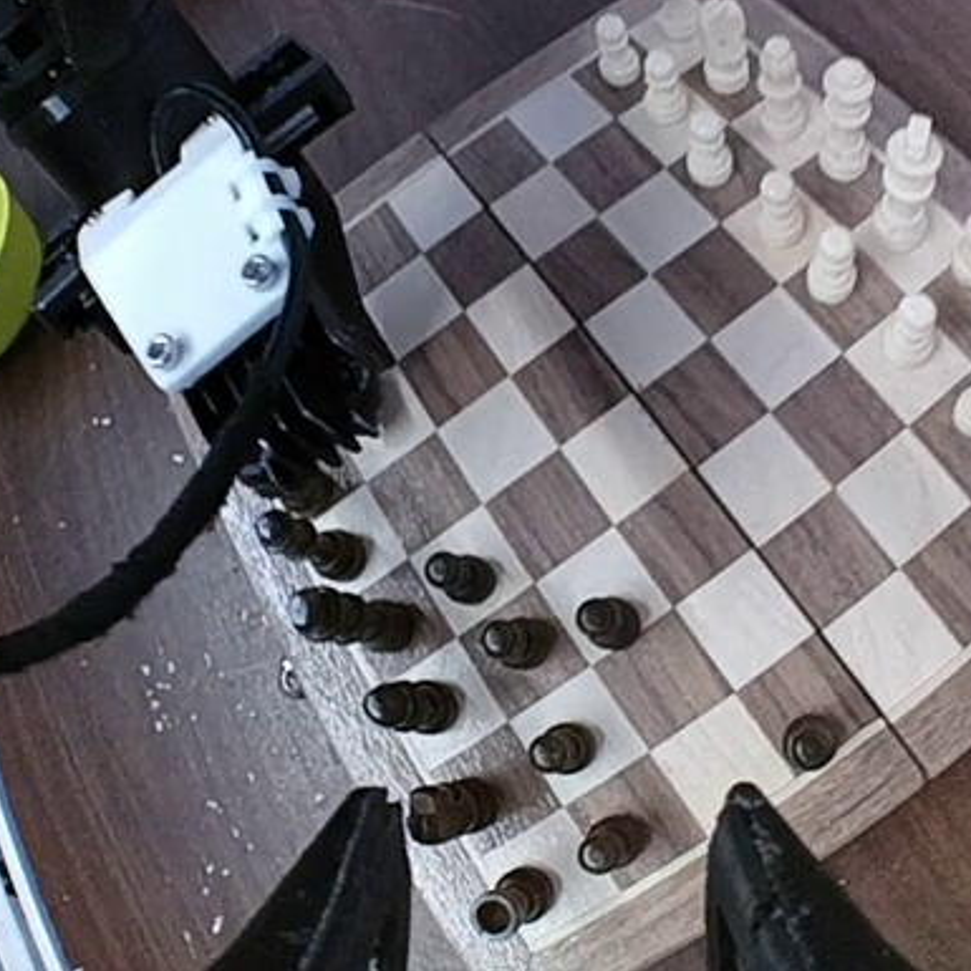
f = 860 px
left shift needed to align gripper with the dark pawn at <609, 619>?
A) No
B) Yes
A
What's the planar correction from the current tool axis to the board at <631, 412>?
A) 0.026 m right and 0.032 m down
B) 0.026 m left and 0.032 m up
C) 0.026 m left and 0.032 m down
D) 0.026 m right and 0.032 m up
A
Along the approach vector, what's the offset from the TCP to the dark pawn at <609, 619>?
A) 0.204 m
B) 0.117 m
B
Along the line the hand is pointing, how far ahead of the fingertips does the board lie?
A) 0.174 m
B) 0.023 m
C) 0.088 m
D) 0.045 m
A
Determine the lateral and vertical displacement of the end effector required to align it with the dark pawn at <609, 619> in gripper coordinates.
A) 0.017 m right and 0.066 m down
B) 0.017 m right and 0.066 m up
A
